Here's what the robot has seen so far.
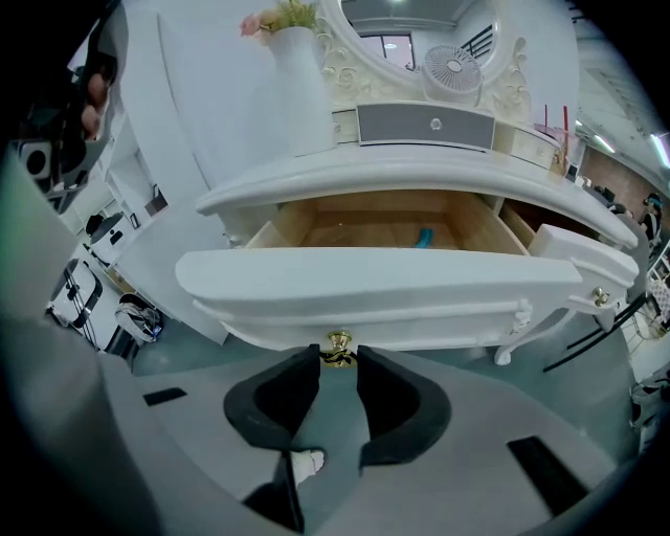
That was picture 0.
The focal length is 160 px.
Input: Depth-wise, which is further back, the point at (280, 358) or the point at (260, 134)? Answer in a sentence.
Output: For the point at (280, 358) versus the point at (260, 134), the deeper object is the point at (260, 134).
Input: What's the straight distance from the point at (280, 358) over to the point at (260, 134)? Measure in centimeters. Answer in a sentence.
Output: In the real scene, the point at (280, 358) and the point at (260, 134) are separated by 72 cm, point to point.
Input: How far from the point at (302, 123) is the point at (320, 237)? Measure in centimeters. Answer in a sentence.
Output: Measured point to point, the point at (320, 237) and the point at (302, 123) are 21 cm apart.
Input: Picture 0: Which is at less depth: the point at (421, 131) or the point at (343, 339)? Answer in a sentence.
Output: When the point at (421, 131) and the point at (343, 339) are compared by distance to the camera, the closer is the point at (343, 339).
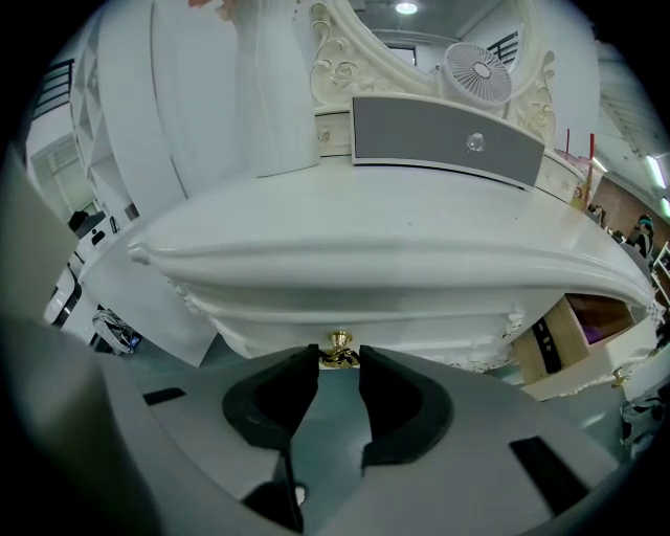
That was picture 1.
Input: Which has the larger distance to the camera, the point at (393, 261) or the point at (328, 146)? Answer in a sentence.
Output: Of the point at (393, 261) and the point at (328, 146), the more remote from the camera is the point at (328, 146).
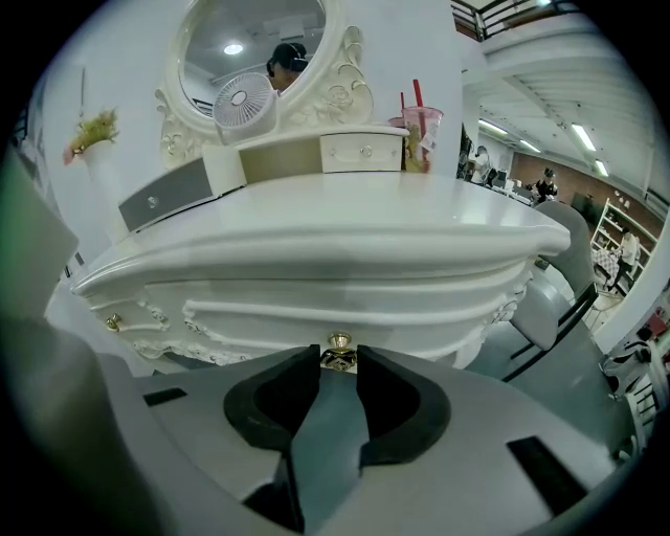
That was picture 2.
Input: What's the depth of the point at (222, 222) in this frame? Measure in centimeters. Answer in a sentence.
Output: The distance between the lens and the point at (222, 222) is 10 cm.
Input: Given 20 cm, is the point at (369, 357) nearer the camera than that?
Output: Yes
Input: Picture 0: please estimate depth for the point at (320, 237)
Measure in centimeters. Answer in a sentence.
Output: The distance between the lens and the point at (320, 237) is 28 cm.
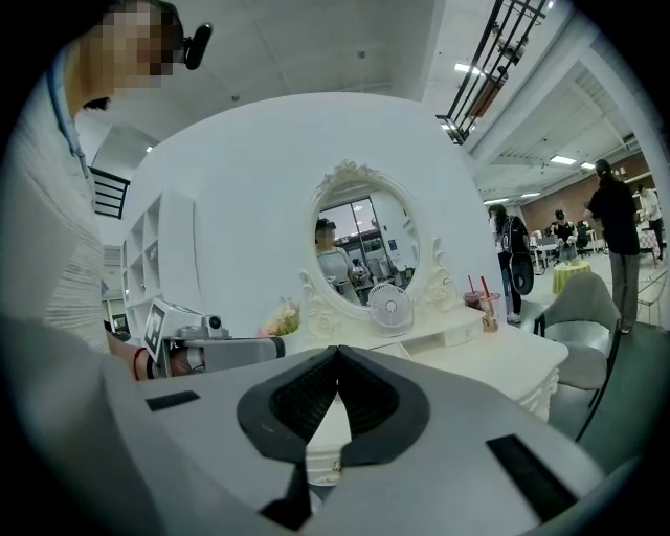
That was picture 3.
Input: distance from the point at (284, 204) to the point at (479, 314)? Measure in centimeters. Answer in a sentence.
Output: The actual distance between the point at (284, 204) and the point at (479, 314) is close to 97 cm.
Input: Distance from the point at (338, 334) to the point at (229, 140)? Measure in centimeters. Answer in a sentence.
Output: distance from the point at (229, 140) to the point at (338, 334) is roughly 146 cm
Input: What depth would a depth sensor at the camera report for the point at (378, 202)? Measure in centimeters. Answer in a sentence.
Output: The distance from the camera to the point at (378, 202) is 69 cm.
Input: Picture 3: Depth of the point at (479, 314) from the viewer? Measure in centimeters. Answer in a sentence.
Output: The point at (479, 314) sits 46 cm from the camera.
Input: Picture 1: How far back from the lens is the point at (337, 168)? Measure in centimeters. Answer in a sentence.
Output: The camera sees the point at (337, 168) at a depth of 15 cm.
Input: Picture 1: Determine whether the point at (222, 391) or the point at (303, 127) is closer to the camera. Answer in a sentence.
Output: Comparing how far the point at (222, 391) and the point at (303, 127) are from the camera, the nearer is the point at (222, 391).
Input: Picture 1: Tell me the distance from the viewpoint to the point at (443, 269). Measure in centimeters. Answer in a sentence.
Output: From the lens, the point at (443, 269) is about 5 cm away.
